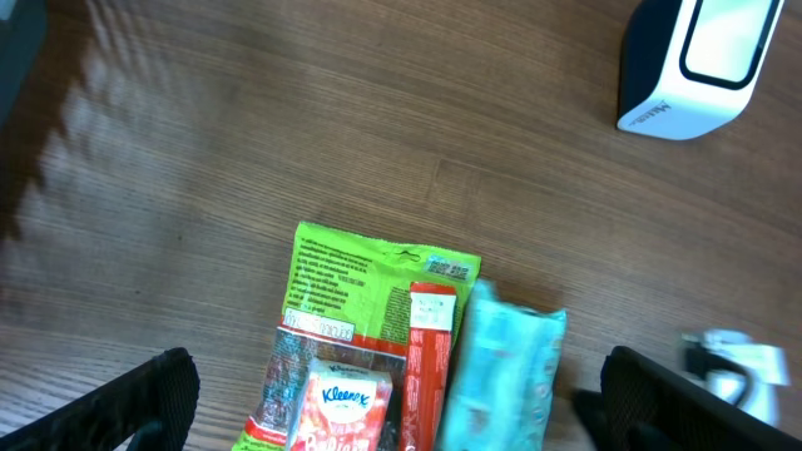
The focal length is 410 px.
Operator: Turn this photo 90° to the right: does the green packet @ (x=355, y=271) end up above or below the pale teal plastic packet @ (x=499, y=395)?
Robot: above
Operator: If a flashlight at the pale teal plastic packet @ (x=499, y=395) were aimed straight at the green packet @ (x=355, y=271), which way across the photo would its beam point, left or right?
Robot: left
